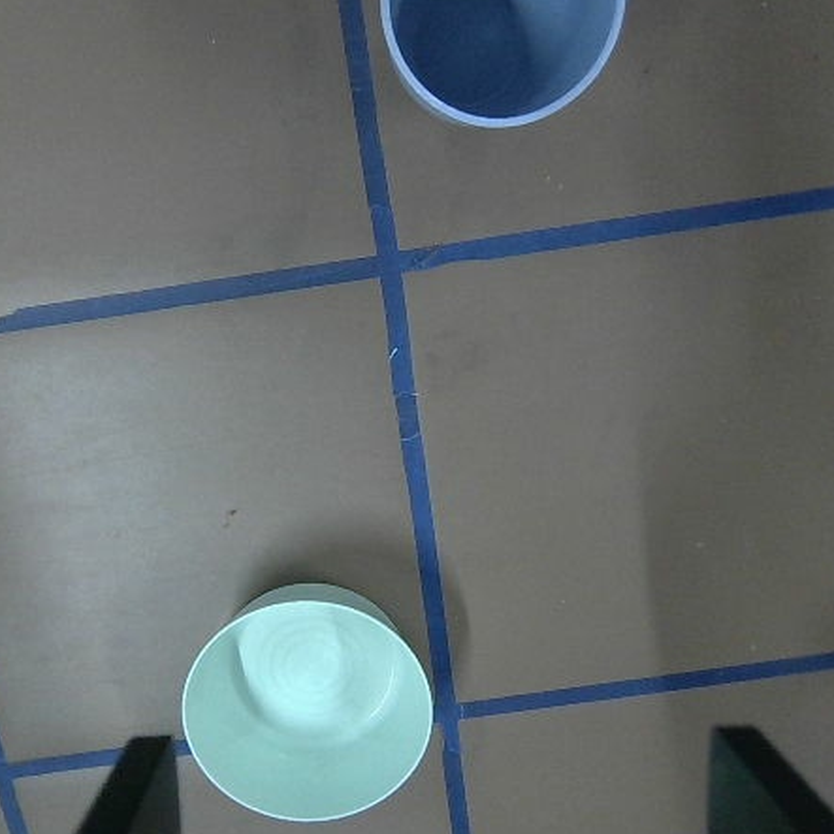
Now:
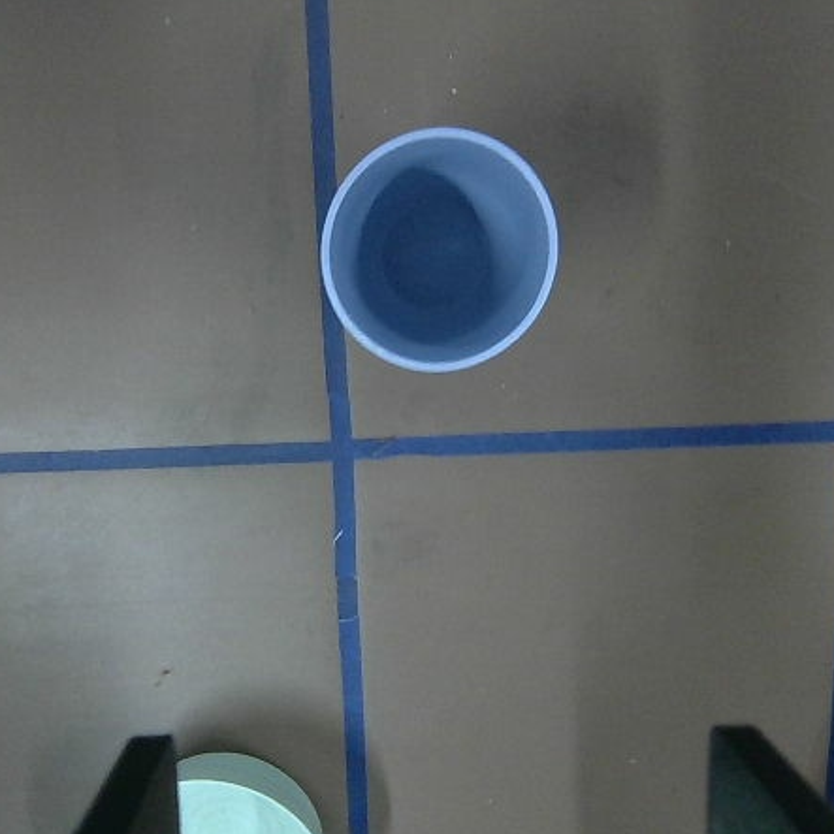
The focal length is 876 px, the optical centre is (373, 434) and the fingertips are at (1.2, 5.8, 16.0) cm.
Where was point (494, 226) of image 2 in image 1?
[532, 2]
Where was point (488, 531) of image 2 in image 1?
[543, 331]
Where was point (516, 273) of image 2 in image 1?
[563, 45]
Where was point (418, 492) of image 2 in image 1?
[470, 299]
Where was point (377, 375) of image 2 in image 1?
[419, 180]
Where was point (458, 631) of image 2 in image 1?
[520, 436]
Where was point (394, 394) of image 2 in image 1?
[437, 199]
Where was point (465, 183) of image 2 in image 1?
out of view
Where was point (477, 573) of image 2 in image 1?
[535, 375]
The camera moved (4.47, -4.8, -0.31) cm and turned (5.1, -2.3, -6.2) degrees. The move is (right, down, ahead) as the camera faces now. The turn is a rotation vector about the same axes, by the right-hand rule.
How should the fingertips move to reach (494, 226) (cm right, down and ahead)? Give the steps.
In image 1: (532, 2)
Lens distortion: small
Without the rotation = (532, 2) rotated by (-5.1, 2.3, 6.2) degrees = (602, 112)
Shift in y = 112 - 226 = -114 px
Pixels from centre = 112 - 434 = -322 px
Depth = (focal length · move down - pixels from centre · move ahead) / shift = (876 · (-4.8) - (-322) · (-0.31)) / (-114) = (-4204.8 - 99.82) / (-114) = -4304.62 / (-114) = 37.8 cm
Right of the camera = (x - centre x) · depth / focal length = (494 - 373) · 37.8 / 876 = 5.2 cm
Down from the camera = (y - centre y) · depth / focal length = (226 - 434) · 37.8 / 876 = -9.0 cm
From the fingertips = (right, down, depth) - fingertips = (5.2, -9.0, 37.8) - (1.2, 5.8, 16.0) = (4.0, -14.8, 21.8) cm
Between the fingers? no
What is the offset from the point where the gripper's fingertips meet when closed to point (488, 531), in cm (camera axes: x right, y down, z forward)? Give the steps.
In image 1: (543, 331)
Lens distortion: small
Without the rotation = (543, 331) rotated by (-5.1, 2.3, 6.2) degrees = (585, 430)
Shift in y = 430 - 531 = -101 px
Pixels from centre = 430 - 434 = -4 px
Depth = (focal length · move down - pixels from centre · move ahead) / shift = (876 · (-4.8) - (-4) · (-0.31)) / (-101) = (-4204.8 - 1.24) / (-101) = -4206.04 / (-101) = 41.6 cm
Right of the camera = (x - centre x) · depth / focal length = (488 - 373) · 41.6 / 876 = 5.5 cm
Down from the camera = (y - centre y) · depth / focal length = (531 - 434) · 41.6 / 876 = 4.6 cm
From the fingertips = (right, down, depth) - fingertips = (5.5, 4.6, 41.6) - (1.2, 5.8, 16.0) = (4.3, -1.2, 25.6) cm
Between the fingers? no
